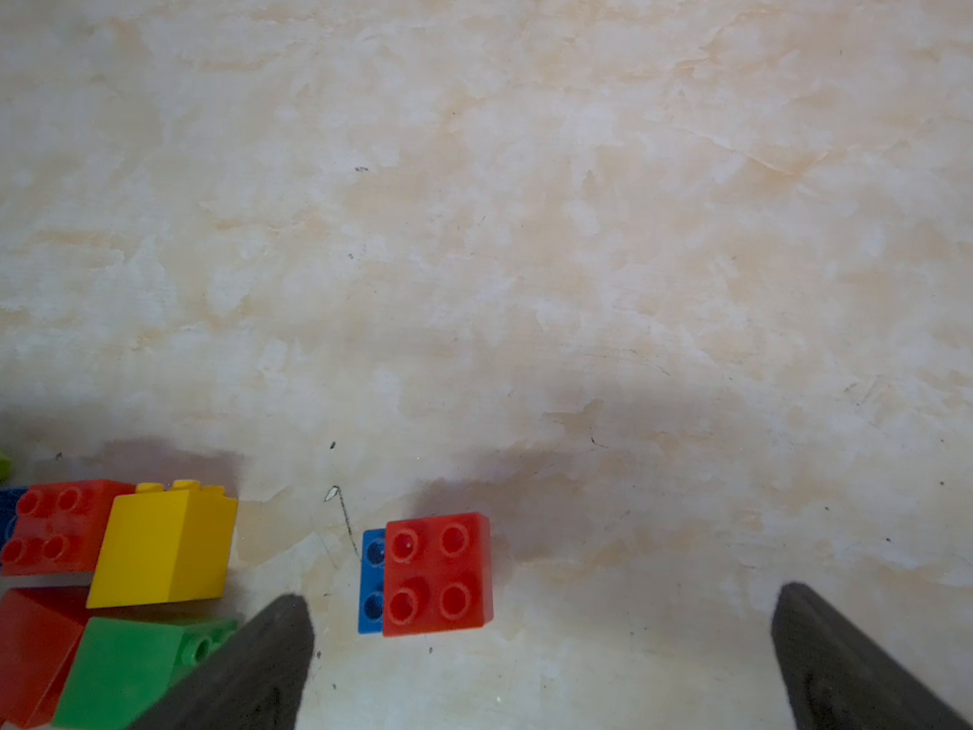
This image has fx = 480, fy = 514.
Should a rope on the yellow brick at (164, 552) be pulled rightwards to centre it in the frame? Yes.
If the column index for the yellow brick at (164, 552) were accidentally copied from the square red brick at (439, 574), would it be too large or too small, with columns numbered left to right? Too large.
